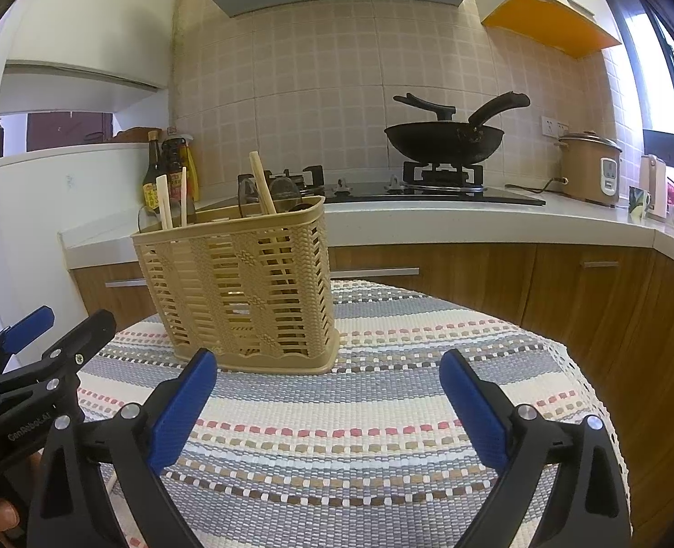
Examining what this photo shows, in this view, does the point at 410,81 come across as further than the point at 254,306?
Yes

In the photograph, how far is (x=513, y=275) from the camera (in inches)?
16.61

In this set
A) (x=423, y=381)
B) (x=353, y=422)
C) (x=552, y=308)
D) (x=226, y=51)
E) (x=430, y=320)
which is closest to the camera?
(x=353, y=422)

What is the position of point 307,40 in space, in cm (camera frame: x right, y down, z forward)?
(-9.8, -83.5, 74.2)

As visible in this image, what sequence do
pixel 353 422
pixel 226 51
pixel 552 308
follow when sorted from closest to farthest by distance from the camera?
pixel 353 422, pixel 552 308, pixel 226 51

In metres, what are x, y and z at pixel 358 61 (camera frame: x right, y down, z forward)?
(0.079, -0.742, 0.771)

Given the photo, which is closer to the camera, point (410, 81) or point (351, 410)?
point (351, 410)

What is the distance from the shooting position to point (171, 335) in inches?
10.32

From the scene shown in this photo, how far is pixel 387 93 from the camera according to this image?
0.812 meters

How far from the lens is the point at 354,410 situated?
203 mm

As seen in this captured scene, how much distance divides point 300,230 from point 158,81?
1.082 m

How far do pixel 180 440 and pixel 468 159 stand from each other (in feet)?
2.281

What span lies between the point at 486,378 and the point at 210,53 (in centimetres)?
125.9

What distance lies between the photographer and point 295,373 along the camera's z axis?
245 mm

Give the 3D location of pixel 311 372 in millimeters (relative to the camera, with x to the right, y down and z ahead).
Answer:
(-23, 90, 243)

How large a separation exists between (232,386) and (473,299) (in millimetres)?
396

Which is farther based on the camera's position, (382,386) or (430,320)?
(430,320)

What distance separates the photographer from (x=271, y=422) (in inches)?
7.68

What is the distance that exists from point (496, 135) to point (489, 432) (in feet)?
2.186

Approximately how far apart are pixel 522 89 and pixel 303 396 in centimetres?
124.1

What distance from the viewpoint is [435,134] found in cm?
52.5

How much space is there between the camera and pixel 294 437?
0.182m

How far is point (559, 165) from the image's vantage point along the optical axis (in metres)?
0.834
